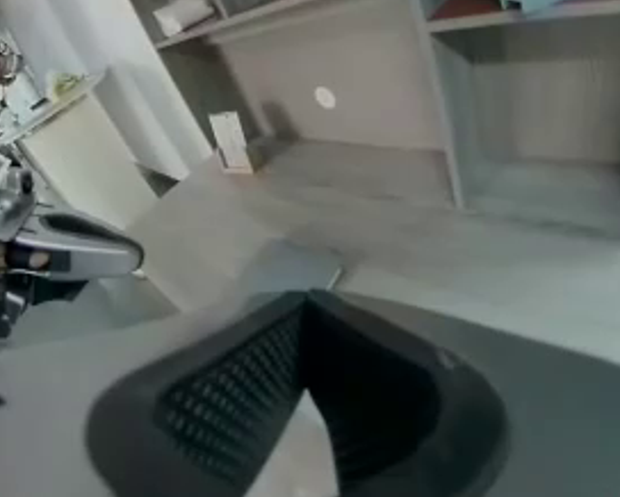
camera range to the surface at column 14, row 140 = 34.5 inches
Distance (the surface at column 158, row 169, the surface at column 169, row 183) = 5.3 inches
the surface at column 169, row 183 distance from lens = 70.7 inches
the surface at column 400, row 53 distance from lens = 18.1 inches
